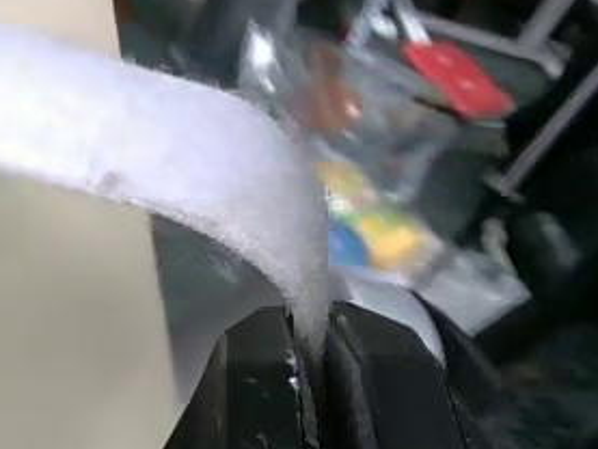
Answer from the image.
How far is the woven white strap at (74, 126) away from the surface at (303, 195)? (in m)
Close to 0.025 meters.

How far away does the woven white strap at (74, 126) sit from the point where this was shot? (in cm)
About 8.6 centimeters from the camera.

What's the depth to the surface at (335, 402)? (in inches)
3.1 inches from the camera.

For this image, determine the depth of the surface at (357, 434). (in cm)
7.0 centimeters or so.

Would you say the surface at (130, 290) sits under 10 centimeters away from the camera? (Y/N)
N

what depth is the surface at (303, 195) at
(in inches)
Close to 3.6 inches.

